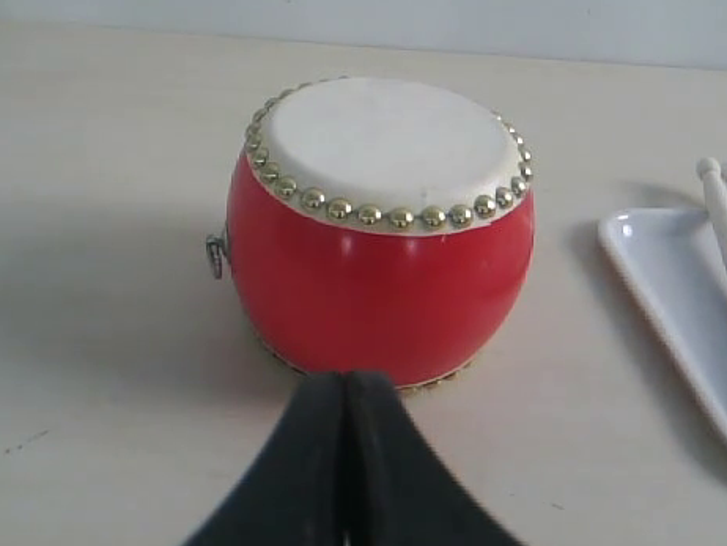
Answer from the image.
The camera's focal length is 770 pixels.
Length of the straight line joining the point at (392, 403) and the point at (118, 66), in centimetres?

54.5 centimetres

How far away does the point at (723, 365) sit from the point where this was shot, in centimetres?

Depth: 38.7 centimetres.

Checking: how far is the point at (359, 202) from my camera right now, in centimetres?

28.7 centimetres or so.

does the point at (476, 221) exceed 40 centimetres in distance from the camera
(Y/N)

N

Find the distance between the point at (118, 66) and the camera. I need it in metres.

I'd estimate 0.584 metres.

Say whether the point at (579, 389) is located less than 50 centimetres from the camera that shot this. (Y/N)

Y

